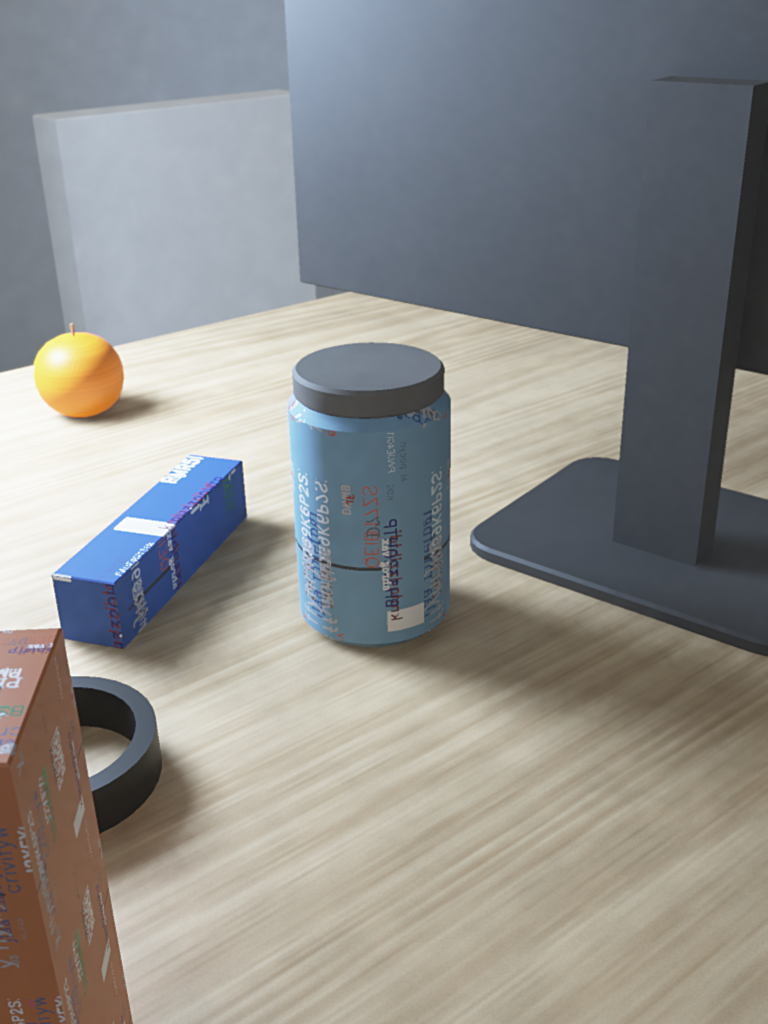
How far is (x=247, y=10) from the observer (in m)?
3.445

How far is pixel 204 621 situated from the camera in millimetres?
640

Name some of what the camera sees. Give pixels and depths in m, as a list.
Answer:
- box (149, 551): 0.630 m

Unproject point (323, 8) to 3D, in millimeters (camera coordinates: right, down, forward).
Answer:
(-39, -324, 716)

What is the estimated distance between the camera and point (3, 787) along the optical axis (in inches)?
10.49

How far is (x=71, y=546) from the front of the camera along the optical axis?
725 millimetres

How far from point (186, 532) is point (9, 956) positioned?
39.5 cm

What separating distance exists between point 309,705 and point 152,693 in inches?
3.29

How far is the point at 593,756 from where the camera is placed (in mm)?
526

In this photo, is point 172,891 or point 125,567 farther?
point 125,567

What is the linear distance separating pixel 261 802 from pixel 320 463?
17.0 centimetres

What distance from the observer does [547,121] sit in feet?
2.122

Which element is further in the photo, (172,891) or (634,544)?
(634,544)

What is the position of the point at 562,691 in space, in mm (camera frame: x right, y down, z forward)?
(92, 92, 573)

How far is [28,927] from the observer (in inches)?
11.31

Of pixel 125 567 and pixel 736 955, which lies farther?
pixel 125 567

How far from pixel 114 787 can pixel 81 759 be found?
0.520 feet

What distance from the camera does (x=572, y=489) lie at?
763mm
